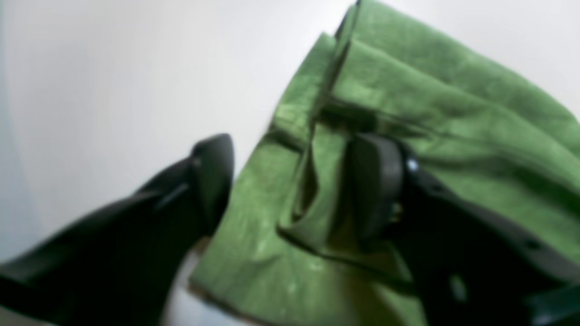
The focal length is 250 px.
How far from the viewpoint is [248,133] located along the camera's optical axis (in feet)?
0.36

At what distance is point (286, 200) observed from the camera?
103mm

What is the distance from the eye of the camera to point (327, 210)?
10.0cm

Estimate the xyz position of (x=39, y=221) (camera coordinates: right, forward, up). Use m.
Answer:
(-0.115, 0.109, -0.025)

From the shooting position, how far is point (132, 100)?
112 millimetres

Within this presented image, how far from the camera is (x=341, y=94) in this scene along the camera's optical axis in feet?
0.33

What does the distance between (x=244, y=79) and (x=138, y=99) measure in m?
0.05

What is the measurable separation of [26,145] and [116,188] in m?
0.04

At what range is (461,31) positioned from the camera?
0.378ft

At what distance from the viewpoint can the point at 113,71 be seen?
11.2cm

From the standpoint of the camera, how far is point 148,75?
0.369 feet

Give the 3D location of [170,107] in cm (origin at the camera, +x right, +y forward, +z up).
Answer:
(-5.7, 11.3, 2.7)

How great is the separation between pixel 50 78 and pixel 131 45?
38mm

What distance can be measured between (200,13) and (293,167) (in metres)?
0.08

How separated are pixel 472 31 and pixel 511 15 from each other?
0.079 ft

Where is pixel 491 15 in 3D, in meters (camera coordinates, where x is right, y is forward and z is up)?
(0.096, 0.118, 0.074)

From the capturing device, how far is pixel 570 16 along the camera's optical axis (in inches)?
4.68

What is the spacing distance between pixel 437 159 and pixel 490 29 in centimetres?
7.3
